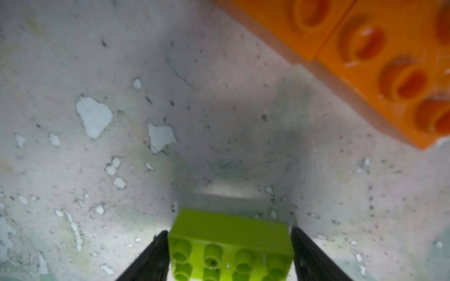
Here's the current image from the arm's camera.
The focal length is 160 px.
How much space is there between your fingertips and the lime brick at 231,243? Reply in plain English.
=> It measures 1.7 cm.
